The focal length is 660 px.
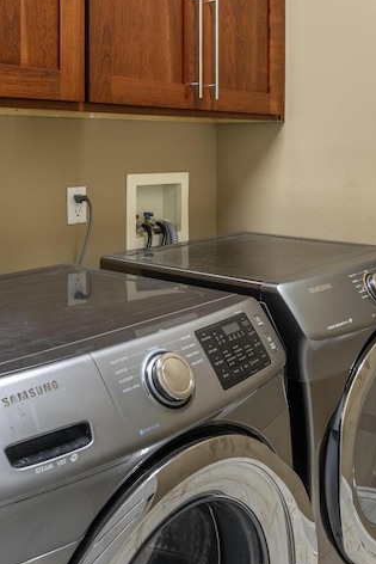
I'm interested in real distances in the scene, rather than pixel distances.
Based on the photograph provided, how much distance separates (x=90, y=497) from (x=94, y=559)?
2.9 inches

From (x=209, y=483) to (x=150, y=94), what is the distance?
98cm

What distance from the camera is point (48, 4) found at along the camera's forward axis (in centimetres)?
140

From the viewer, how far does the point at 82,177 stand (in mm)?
1976

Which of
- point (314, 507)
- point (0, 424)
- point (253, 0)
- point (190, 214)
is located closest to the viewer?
point (0, 424)

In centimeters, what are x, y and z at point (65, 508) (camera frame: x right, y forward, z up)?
(-15, 91, -28)

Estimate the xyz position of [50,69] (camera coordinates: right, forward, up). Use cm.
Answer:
(-30, 143, 47)

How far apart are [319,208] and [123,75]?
0.85 m

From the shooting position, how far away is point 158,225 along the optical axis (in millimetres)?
2189

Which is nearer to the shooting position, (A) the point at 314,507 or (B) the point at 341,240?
(A) the point at 314,507

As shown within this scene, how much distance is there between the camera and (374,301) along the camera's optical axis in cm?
159

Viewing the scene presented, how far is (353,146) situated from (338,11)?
0.43m

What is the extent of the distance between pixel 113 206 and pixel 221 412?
1.10 metres

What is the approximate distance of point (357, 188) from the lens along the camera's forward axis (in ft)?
6.68

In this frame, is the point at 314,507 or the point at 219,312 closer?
the point at 219,312

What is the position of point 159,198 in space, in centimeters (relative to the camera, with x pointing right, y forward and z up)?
(-10, 226, 29)

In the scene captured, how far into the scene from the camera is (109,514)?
95 cm

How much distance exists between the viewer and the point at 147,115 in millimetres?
1715

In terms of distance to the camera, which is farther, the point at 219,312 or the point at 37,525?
the point at 219,312

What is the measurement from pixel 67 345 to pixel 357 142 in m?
1.32

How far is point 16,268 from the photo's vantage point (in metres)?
1.85

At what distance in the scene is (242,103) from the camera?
196 centimetres

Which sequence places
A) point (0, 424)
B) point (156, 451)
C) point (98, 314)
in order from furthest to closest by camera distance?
point (98, 314), point (156, 451), point (0, 424)
